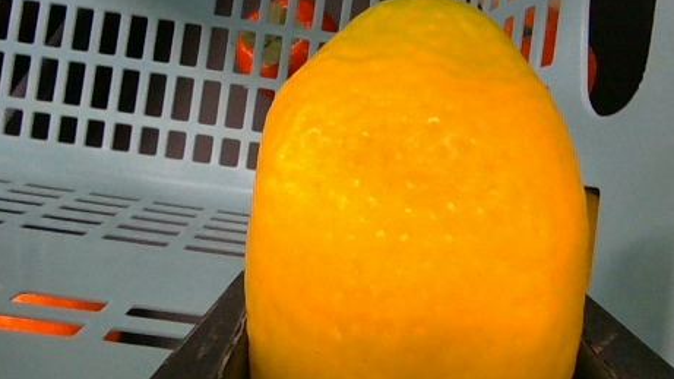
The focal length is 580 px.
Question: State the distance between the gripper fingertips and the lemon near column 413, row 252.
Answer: 1.4 in away.

